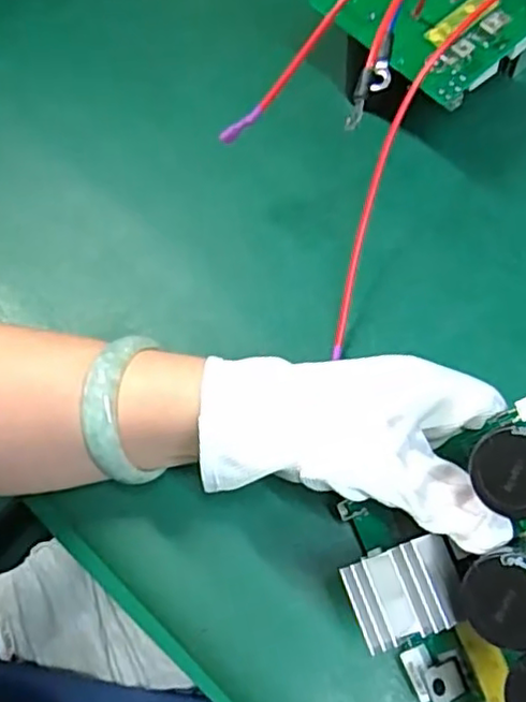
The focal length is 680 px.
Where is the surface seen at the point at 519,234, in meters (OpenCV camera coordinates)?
(0.152, -0.069, 0.394)

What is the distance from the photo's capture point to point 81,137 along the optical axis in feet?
1.49

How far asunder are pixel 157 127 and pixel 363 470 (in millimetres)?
288

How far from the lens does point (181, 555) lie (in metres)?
0.34

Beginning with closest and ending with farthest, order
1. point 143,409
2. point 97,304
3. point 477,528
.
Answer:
point 477,528 < point 143,409 < point 97,304

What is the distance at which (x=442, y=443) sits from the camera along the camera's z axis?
0.30 metres

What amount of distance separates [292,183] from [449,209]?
0.10 meters

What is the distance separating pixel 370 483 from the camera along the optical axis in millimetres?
268

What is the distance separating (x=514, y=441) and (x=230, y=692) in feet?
0.59

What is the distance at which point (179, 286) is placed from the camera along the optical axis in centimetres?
40.5

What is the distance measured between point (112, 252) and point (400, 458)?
0.757 ft

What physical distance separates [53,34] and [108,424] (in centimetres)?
31.6

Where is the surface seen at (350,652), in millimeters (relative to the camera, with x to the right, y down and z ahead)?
(42, 142, 311)

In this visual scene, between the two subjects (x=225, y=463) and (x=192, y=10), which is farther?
(x=192, y=10)

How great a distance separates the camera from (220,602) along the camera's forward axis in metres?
0.33

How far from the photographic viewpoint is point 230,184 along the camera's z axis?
1.417 feet

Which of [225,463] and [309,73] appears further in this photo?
[309,73]

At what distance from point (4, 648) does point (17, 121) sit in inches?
13.18

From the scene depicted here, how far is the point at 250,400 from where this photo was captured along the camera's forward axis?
289mm

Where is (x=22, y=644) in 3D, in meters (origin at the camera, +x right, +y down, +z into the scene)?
(-0.147, 0.181, 0.424)

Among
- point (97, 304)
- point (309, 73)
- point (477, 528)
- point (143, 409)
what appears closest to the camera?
point (477, 528)

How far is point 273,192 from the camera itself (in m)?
0.43

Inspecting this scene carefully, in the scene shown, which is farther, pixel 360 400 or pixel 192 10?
pixel 192 10
